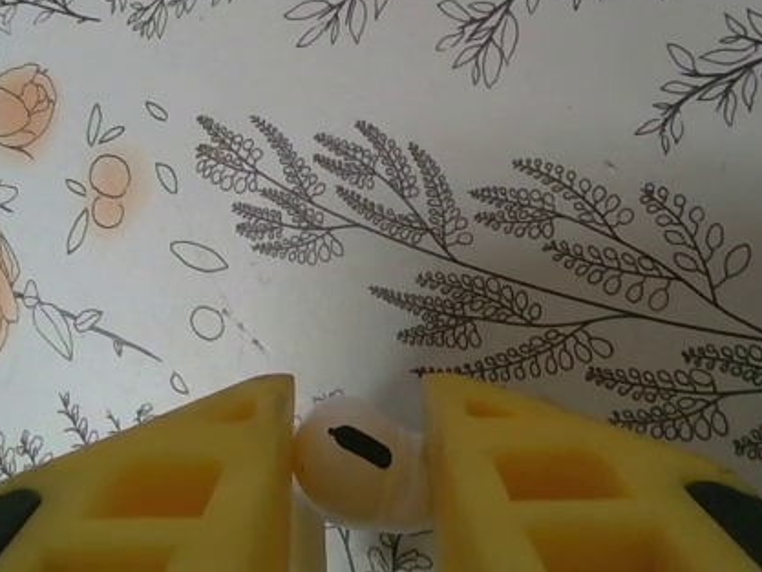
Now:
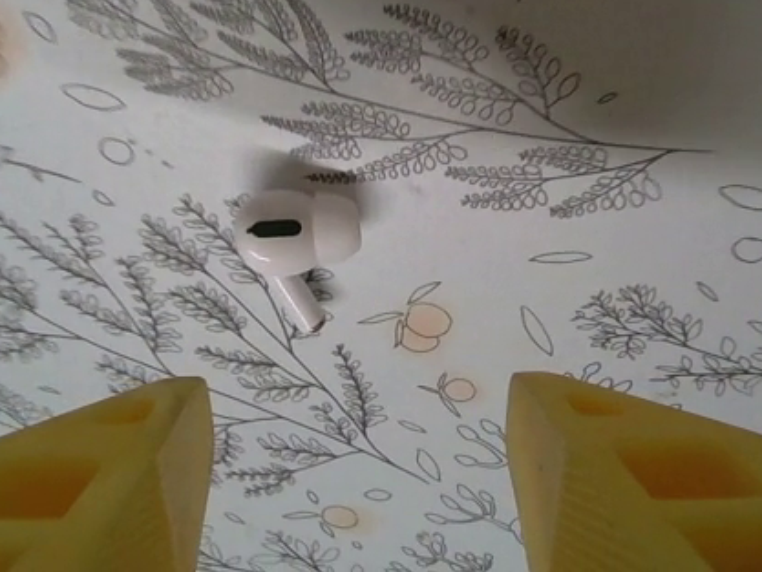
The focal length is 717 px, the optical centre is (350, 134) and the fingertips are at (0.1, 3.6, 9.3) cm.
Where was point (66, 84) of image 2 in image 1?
[176, 241]
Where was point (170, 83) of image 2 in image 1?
[280, 243]
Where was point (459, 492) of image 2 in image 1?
out of view
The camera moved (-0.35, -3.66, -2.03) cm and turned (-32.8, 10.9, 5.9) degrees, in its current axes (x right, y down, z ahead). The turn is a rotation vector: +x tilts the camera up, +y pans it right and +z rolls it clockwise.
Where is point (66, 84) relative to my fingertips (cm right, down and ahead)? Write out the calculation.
Same point in image 1: (176, 241)
Lens distortion: small
Corrected for the turn = (176, 241) rotated by (32.8, -10.9, -5.9) degrees = (-11, -169)
Shift in y = -169 − 84 = -253 px
Pixels from centre = -169 − 134 = -303 px
Depth = (focal length × move down − pixels from centre × move ahead) ÷ shift = (717 × (-3.66) − (-303) × (-2.03)) ÷ (-253) = (-2624.22 − 615.09) ÷ (-253) = -3239.31 ÷ (-253) = 12.8 cm
Right of the camera = (x − centre x) × depth ÷ focal length = (66 − 350) × 12.8 ÷ 717 = -5.1 cm
Down from the camera = (y − centre y) × depth ÷ focal length = (84 − 134) × 12.8 ÷ 717 = -0.9 cm
From the fingertips = (right, down, depth) − fingertips = (-5.1, -0.9, 12.8) − (0.1, 3.6, 9.3) = (-5.2, -4.5, 3.5) cm
Between the fingers? no
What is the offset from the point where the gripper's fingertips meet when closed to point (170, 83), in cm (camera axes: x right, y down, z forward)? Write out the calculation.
Same point in image 1: (280, 243)
Lens distortion: small
Corrected for the turn = (280, 243) rotated by (32.8, -10.9, -5.9) degrees = (112, -176)
Shift in y = -176 − 83 = -259 px
Pixels from centre = -176 − 134 = -310 px
Depth = (focal length × move down − pixels from centre × move ahead) ÷ shift = (717 × (-3.66) − (-310) × (-2.03)) ÷ (-259) = (-2624.22 − 629.3) ÷ (-259) = -3253.52 ÷ (-259) = 12.6 cm
Right of the camera = (x − centre x) × depth ÷ focal length = (170 − 350) × 12.6 ÷ 717 = -3.2 cm
Down from the camera = (y − centre y) × depth ÷ focal length = (83 − 134) × 12.6 ÷ 717 = -0.9 cm
From the fingertips = (right, down, depth) − fingertips = (-3.2, -0.9, 12.6) − (0.1, 3.6, 9.3) = (-3.3, -4.5, 3.3) cm
Between the fingers? no
